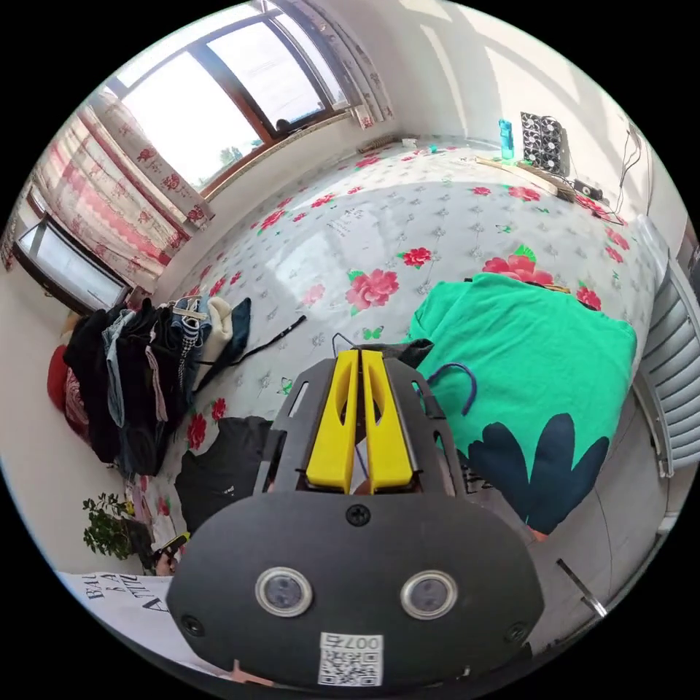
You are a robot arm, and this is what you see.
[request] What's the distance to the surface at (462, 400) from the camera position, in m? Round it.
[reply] Approximately 0.20 meters.
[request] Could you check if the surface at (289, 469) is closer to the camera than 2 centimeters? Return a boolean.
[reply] False
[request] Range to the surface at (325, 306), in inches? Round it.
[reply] Approximately 21 inches.
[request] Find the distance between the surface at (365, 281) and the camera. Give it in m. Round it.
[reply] Approximately 0.52 meters.
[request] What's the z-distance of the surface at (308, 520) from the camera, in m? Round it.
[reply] Approximately 0.04 meters.
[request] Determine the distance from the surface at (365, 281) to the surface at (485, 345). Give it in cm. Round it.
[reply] Approximately 39 centimeters.
